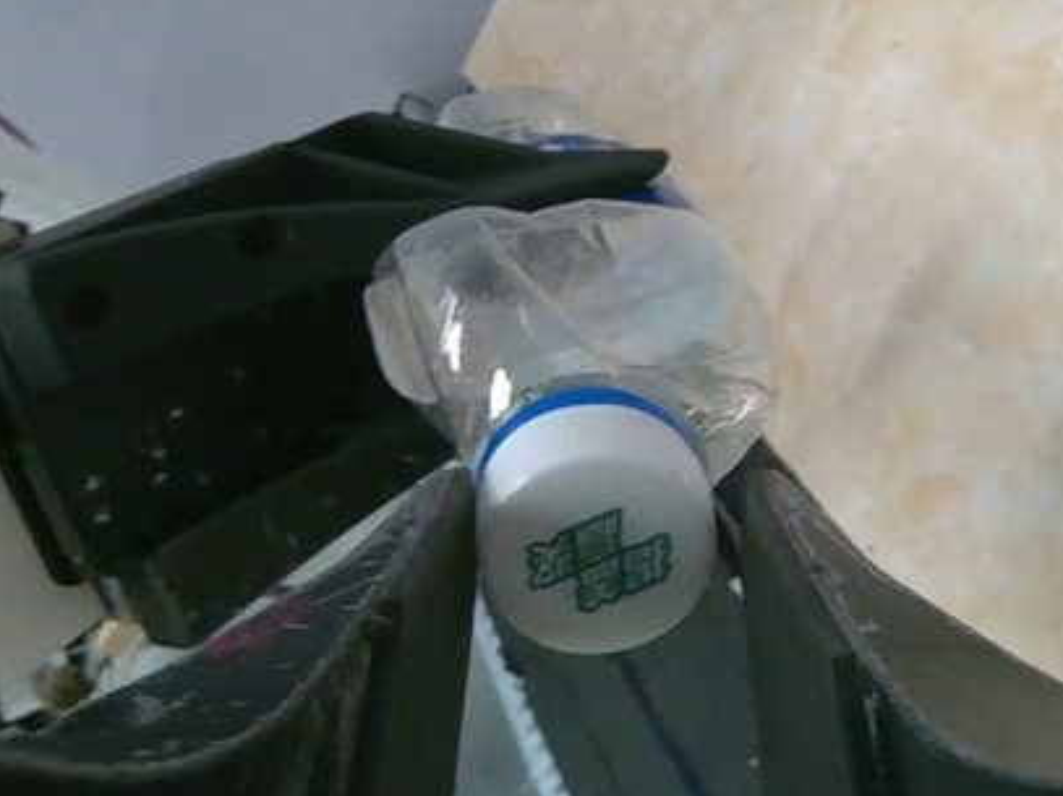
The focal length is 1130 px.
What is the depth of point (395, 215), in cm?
21.5
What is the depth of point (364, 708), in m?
0.079
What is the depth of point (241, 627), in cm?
9.3
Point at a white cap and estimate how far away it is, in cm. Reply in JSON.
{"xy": [591, 481], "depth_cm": 13.5}
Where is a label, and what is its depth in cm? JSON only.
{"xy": [615, 570], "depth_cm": 13.8}
